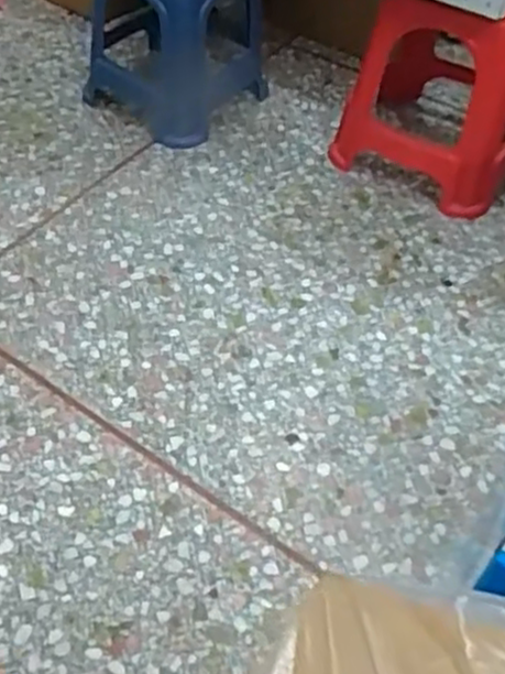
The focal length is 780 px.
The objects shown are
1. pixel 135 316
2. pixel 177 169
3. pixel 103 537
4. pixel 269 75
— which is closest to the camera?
pixel 103 537

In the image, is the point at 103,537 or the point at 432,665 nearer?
the point at 432,665

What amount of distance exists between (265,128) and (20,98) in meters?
0.62

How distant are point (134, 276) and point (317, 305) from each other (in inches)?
13.99

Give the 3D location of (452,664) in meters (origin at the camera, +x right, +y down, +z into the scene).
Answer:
(0.095, 0.155, 0.402)

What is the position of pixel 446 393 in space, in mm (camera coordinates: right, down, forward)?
(331, 93, 1387)

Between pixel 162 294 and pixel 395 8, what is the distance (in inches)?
28.14

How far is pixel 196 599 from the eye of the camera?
111.8 cm

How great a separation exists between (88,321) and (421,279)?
654 mm

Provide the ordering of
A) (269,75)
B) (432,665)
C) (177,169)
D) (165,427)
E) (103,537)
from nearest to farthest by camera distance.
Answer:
(432,665), (103,537), (165,427), (177,169), (269,75)

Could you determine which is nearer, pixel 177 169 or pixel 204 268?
pixel 204 268

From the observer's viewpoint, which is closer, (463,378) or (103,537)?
(103,537)

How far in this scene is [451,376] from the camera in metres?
1.42

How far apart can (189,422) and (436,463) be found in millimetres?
400

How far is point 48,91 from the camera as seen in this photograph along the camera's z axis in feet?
6.18

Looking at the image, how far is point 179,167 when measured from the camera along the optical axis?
1710mm

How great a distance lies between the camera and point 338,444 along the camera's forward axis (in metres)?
1.30

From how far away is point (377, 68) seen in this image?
163.5 cm

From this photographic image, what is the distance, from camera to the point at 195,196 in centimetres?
165.7

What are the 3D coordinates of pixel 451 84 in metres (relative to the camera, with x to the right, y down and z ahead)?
(0.502, -0.638, 1.935)

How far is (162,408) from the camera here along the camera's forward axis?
1313mm

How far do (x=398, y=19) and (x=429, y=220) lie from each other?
42.6 centimetres

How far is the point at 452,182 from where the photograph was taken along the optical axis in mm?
1609
